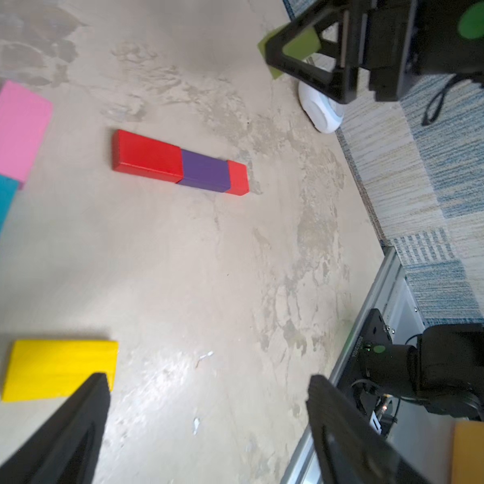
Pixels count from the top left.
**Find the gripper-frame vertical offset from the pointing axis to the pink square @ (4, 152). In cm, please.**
It's 5.6 cm up.

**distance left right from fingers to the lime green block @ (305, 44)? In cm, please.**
Looks like 7.3 cm right.

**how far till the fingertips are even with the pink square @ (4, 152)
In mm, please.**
Around 106 mm forward.

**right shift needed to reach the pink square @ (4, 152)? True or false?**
False.

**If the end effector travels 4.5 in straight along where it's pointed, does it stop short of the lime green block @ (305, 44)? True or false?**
True.

